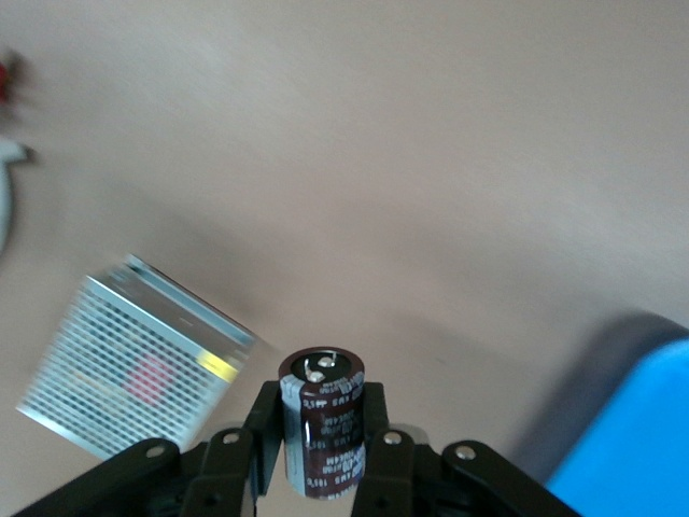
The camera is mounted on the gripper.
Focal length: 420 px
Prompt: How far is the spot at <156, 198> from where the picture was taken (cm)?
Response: 26.6 centimetres

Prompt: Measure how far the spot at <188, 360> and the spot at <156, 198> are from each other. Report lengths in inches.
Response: 4.1 inches

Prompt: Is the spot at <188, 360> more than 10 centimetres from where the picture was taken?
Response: yes

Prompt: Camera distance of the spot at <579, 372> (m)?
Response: 0.278 metres

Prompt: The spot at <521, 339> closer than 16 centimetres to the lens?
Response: no

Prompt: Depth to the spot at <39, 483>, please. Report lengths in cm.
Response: 32.4 centimetres

